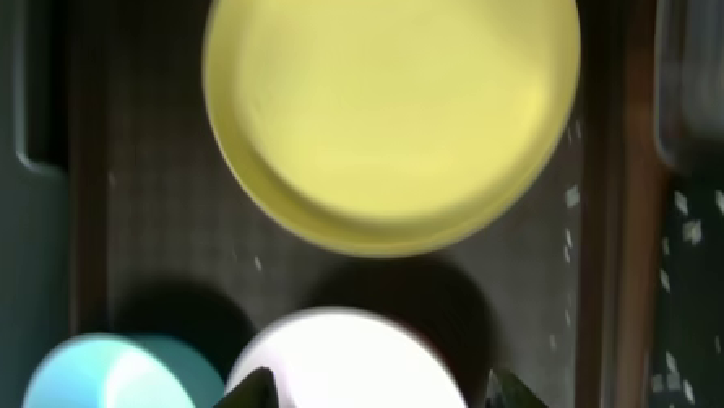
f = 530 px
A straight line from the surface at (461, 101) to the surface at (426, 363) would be 125 mm long.
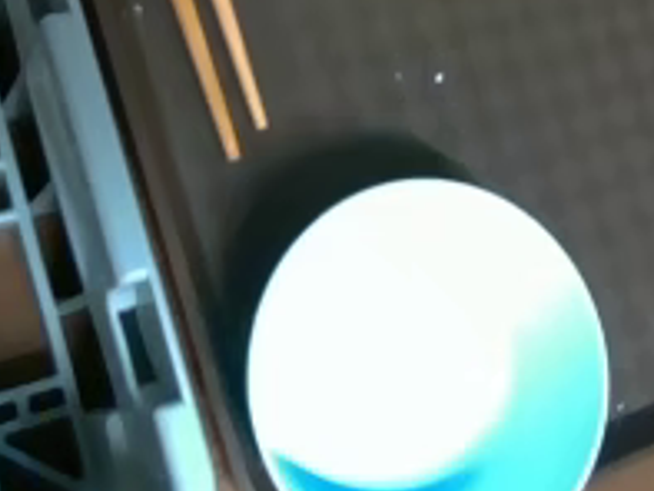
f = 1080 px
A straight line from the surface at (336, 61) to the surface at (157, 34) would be 64 mm long.
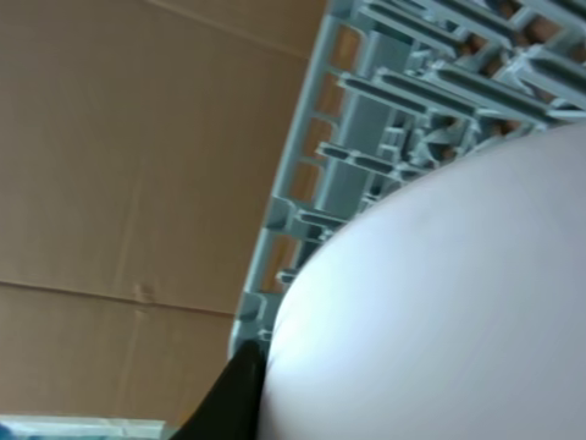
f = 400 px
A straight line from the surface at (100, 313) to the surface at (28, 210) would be 166 mm long.
